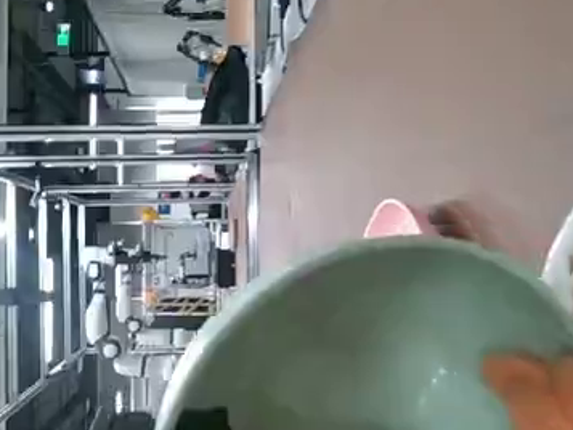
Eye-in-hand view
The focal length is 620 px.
Question: Is it the pale green bowl @ 374,384 or the point at 108,332 that's farther from the camera? Return JSON.
Answer: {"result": "point at 108,332"}

Question: Is it more than 3000 millimeters from the camera to the point at 153,270? Return JSON.
Answer: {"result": true}

Question: From where the camera sits, does the point at 567,140 lie nearer than the point at 363,204? Return JSON.
Answer: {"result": true}

Question: Looking at this photo, what's the depth of the point at 411,52? In millimetres, please. Return JSON.
Answer: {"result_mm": 491}

Question: Can you tell how far the point at 424,206 is from the camera? In millimetres, please. Return JSON.
Answer: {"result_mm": 459}

Question: Give me the direct distance from the pale green bowl @ 374,384 to the point at 270,196. In millimetres, please. Return JSON.
Answer: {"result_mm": 1410}

Question: Depth estimate for the point at 270,196, please. In millimetres, please. Return JSON.
Answer: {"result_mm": 1585}

